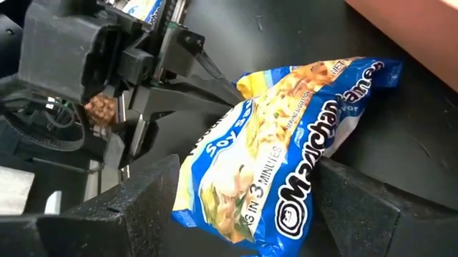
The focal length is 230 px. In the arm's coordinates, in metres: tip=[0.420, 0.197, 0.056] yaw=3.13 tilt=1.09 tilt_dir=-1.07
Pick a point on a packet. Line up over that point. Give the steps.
Packet: pixel (285, 164)
Spot straight below the gripper: (250, 166)
Offset right in the image ~ 0.020 m
Offset up in the image ~ -0.005 m
Image right, in the arm's axes = (cos(yaw), sin(yaw)) = (cos(3.13), sin(3.13)) = (-1.000, 0.012)
Image up, in the arm's axes = (-sin(yaw), cos(yaw)) = (-0.012, -1.000)
Move = offset right * image right + offset up * image up = 0.020 * (-1.000, 0.012) + (-0.005) * (-0.012, -1.000) = (-0.020, 0.005) m
Goal = tip + move = (0.420, 0.197) + (-0.020, 0.005) = (0.400, 0.202) m
Distance to move = sqrt((-0.020)**2 + 0.005**2) = 0.021 m
Lined up already (within 0.02 m)? 0.021 >= 0.02, so no
